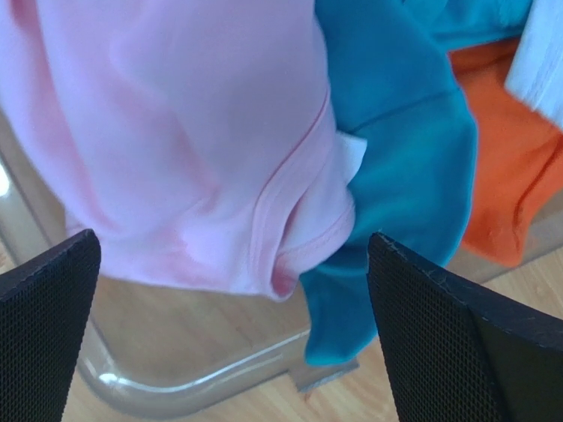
Input: Gripper fingertips to the pink cloth near column 136, row 10, straight line: more than 18 cm?
A: No B: Yes
Output: A
Input: When the pink cloth near column 136, row 10 is moved to the small white label near column 352, row 145, does it go right or left in the photo?
A: right B: left
Output: A
Input: The pink cloth near column 136, row 10 stays where it is. Does the small white label near column 352, row 145 need to move up or down in the image to get there?
A: up B: down
Output: A
